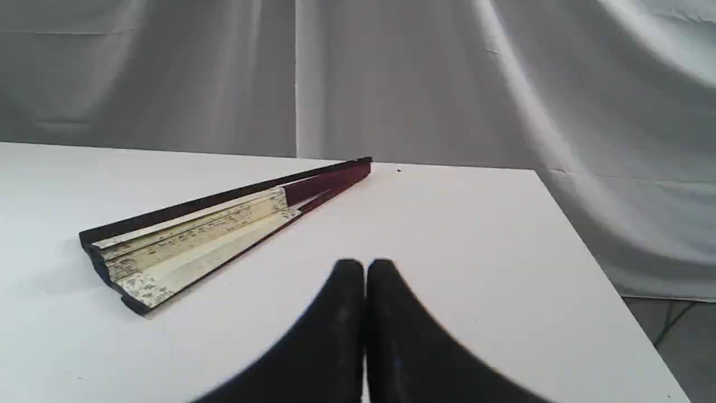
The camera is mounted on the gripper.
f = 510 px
How far are the spot at pixel x=173, y=268 and the spot at pixel x=182, y=33 from each other?
a: 151 centimeters
b: 343 centimeters
c: 227 centimeters
d: 100 centimeters

d: 100 centimeters

Does the spot at pixel x=563, y=295 or the spot at pixel x=182, y=33 sit farther from the camera?
a: the spot at pixel x=182, y=33
b: the spot at pixel x=563, y=295

a: the spot at pixel x=182, y=33

Camera-to-spot at pixel x=173, y=268 range?
a: 46 centimeters
b: 174 centimeters
c: 89 centimeters

a: 46 centimeters

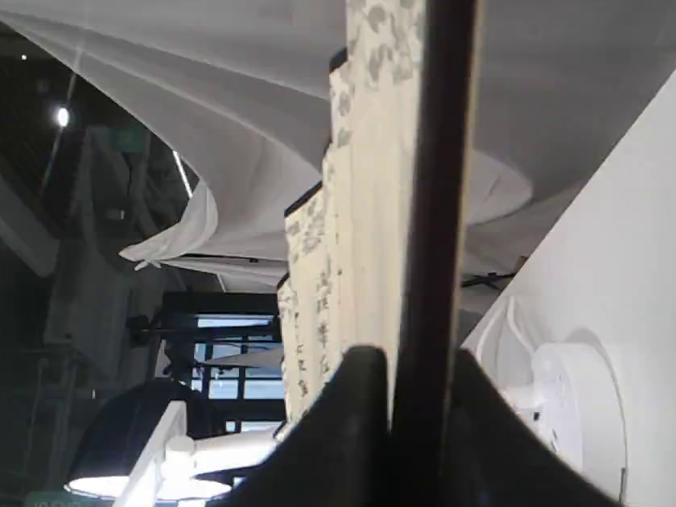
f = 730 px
How far are the spot at pixel x=622, y=2 and the spot at pixel x=297, y=96 from each other?
a: 86 centimeters
b: 147 centimeters
c: 251 centimeters
d: 50 centimeters

a: 86 centimeters

Does the spot at pixel x=297, y=96 or the spot at pixel x=9, y=267 sit farther from the camera?
a: the spot at pixel x=297, y=96
b: the spot at pixel x=9, y=267

b: the spot at pixel x=9, y=267

Camera-to-spot at pixel x=622, y=2 range?
a: 146 centimeters
b: 567 centimeters
c: 288 centimeters
d: 74 centimeters

a: 146 centimeters

